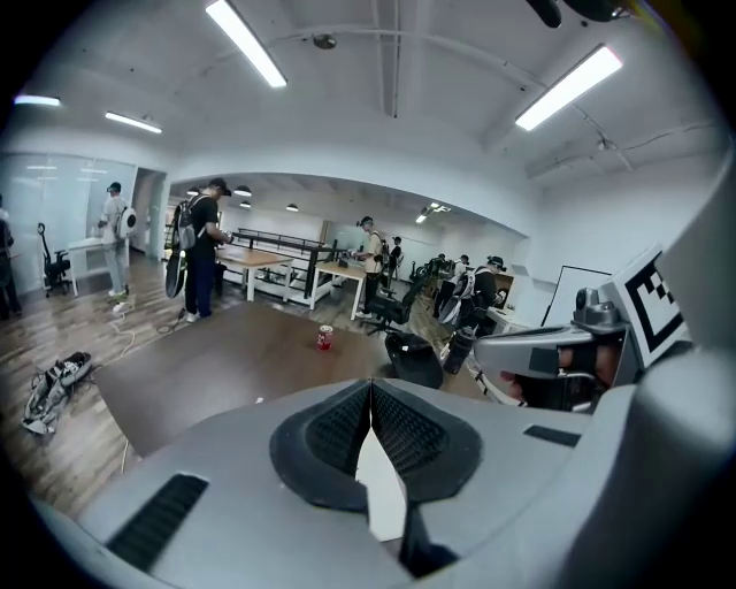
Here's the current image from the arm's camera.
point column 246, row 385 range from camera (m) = 0.38
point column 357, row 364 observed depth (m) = 0.61
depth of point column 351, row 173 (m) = 2.26
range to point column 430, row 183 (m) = 2.20
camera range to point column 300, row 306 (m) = 2.73
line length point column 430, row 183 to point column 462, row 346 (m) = 2.46
